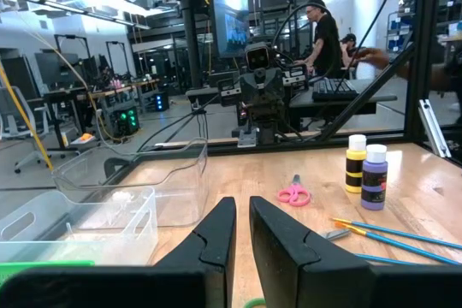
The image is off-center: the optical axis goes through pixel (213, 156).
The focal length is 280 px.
Question: where's the yellow paint bottle relative to the fingertips? xyz in mm, axes x right, y down, z forward
Answer: [228, -24, 348]

